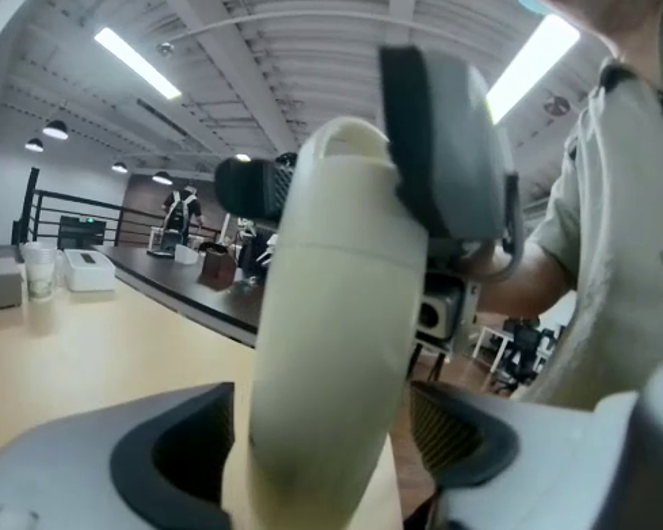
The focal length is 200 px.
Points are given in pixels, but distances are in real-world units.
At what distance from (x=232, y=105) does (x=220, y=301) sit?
351.2 centimetres

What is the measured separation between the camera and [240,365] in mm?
320

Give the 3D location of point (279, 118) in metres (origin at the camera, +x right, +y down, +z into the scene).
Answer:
(-0.731, -2.188, 2.657)

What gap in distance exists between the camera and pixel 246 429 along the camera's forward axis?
7.58 inches

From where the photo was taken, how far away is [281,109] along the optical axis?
8.456 ft

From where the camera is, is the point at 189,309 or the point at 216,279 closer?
the point at 189,309

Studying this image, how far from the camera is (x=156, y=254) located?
0.890 metres

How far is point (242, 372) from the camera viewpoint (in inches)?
11.93

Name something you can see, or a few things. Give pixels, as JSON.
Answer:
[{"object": "cream travel cup", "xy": [332, 340]}]

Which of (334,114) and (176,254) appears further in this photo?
(334,114)

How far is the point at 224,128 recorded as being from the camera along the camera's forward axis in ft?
10.755

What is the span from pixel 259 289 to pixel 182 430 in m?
0.911

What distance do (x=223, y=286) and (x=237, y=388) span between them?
23.02 inches

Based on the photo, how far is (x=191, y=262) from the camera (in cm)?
97.0

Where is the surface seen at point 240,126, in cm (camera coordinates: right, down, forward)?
(-162.3, -258.4, 320.9)

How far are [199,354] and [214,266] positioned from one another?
2.159ft

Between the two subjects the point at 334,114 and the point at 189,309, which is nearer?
the point at 189,309

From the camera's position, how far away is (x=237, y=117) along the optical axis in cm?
291.1
